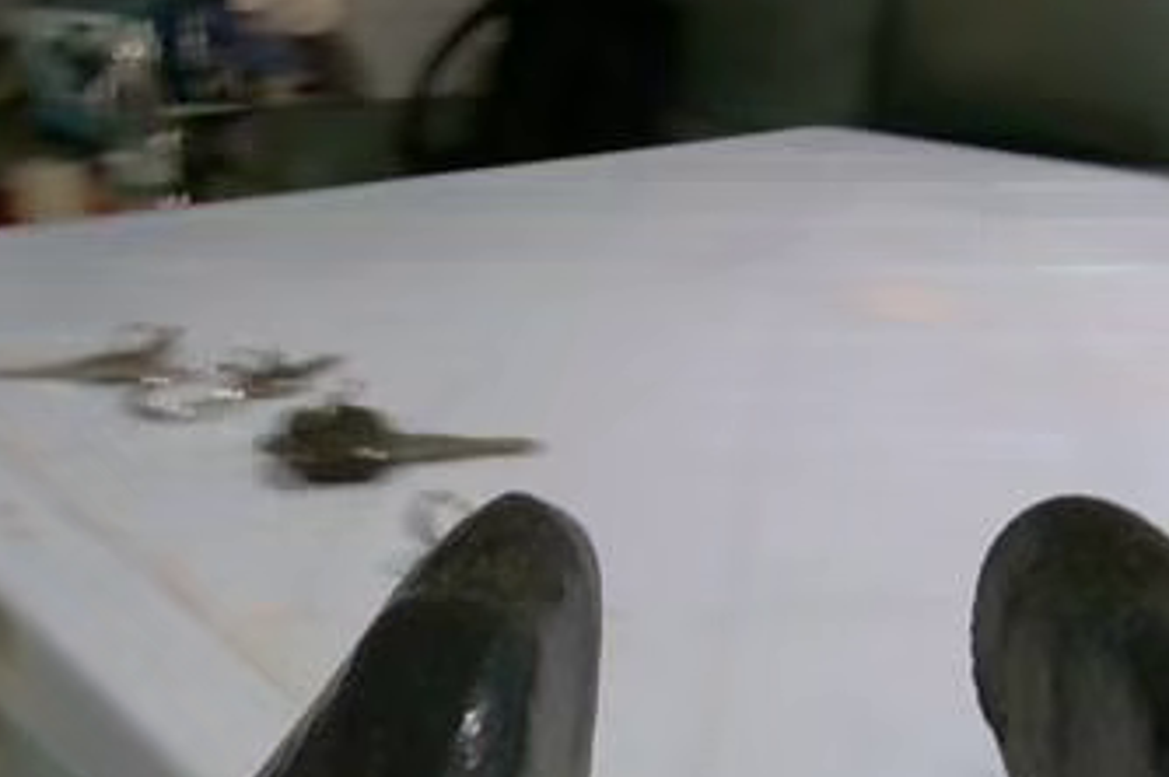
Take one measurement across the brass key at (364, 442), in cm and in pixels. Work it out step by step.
Real size ~ 7.7 cm
Opposite edges: (264, 442), (537, 442)
Apparent size = 537 - 264 = 273 px
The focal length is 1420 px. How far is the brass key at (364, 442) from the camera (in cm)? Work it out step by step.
Depth = focal length * real size / apparent size = 1420 * 7.7 / 273 = 40.1 cm
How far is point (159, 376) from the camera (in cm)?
46.8
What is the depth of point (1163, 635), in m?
0.07
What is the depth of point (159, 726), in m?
0.28
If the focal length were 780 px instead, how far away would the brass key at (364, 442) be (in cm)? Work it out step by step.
Depth = focal length * real size / apparent size = 780 * 7.7 / 273 = 22.0 cm
